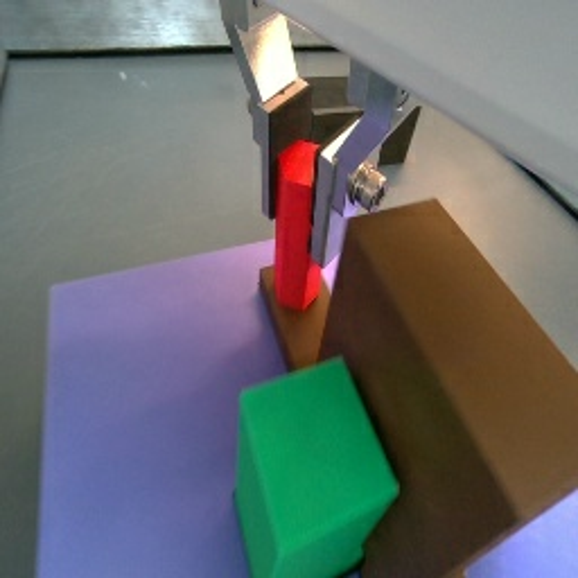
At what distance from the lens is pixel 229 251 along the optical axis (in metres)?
0.198

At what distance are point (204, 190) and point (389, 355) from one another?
0.260 meters

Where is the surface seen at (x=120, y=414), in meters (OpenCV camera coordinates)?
(-0.065, 0.037, 0.141)

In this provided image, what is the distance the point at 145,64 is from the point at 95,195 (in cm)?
20.7

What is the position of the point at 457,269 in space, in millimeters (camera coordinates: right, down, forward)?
(44, -4, 89)

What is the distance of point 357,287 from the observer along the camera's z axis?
0.310 ft

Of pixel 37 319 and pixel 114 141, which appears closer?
pixel 37 319

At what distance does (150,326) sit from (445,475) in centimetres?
13.4

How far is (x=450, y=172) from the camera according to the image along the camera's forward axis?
0.383 m

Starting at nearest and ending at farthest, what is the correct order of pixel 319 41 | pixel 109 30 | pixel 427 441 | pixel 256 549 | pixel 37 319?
pixel 427 441 < pixel 256 549 < pixel 37 319 < pixel 109 30 < pixel 319 41

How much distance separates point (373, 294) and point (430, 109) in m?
0.454

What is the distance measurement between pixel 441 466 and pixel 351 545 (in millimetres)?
39

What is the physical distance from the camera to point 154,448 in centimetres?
13.5

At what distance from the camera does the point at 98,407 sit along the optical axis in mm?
141

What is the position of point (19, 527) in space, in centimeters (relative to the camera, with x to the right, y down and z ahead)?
(-12.2, 8.2, 16.3)

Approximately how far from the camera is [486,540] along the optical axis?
0.065 meters

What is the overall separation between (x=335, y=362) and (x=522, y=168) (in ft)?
1.392

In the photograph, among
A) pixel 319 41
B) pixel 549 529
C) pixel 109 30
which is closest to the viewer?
pixel 549 529

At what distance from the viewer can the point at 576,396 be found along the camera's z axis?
7.2 centimetres

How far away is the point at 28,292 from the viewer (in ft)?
0.768

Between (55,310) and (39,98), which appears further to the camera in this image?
(39,98)

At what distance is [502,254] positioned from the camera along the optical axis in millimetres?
317

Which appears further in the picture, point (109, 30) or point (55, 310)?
point (109, 30)
